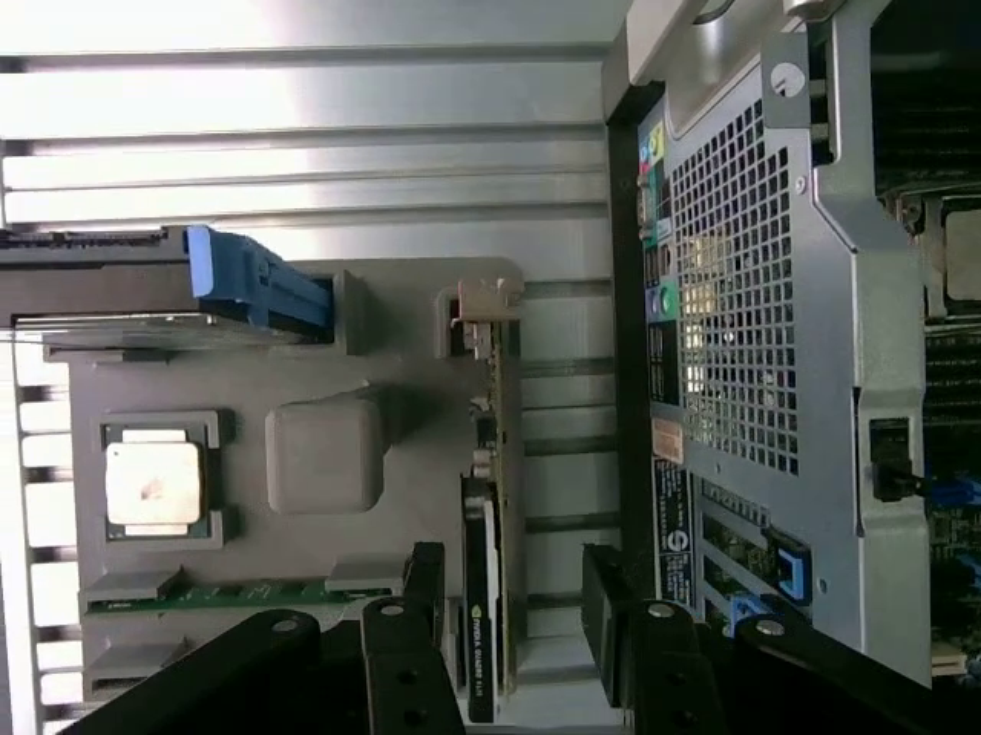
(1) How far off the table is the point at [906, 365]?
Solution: Approx. 0.170 metres
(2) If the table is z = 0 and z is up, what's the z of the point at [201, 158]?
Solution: Approx. 0.000 metres
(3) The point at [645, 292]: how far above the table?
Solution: Approx. 0.020 metres
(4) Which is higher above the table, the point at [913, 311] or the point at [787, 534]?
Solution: The point at [913, 311]
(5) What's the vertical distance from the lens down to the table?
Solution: Approx. 0.305 metres
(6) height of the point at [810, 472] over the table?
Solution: Approx. 0.150 metres
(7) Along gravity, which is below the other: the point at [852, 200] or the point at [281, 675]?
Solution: The point at [852, 200]
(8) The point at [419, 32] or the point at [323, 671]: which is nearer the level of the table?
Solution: The point at [419, 32]
